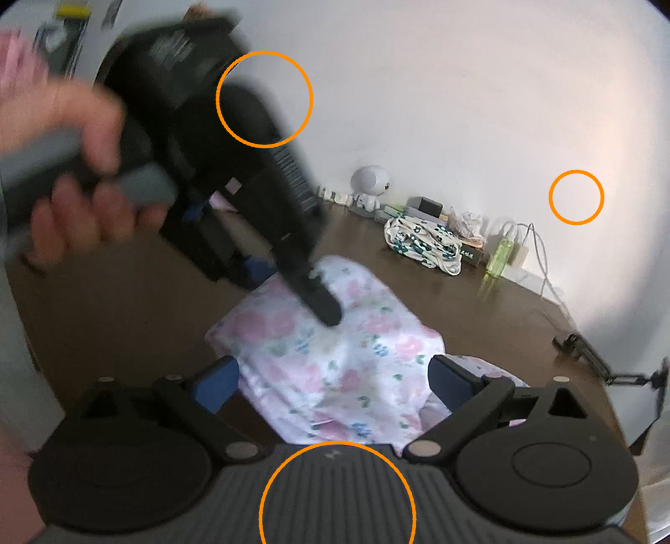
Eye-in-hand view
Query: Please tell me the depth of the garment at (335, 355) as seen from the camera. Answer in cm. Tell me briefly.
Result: About 18.4 cm from the camera.
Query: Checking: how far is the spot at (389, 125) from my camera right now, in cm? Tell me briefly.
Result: 74.4 cm, roughly.
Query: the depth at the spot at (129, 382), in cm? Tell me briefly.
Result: Maybe 15.7 cm.
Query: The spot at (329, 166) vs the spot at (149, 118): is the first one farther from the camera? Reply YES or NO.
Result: YES
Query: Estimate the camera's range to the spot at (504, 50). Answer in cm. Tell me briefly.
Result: Its depth is about 54.1 cm.
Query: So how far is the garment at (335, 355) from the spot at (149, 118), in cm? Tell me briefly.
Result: I get 16.1 cm.
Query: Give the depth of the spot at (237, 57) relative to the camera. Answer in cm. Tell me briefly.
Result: I'd say 13.1 cm.
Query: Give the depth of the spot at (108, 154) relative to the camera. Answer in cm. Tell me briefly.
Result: I'd say 9.0 cm.
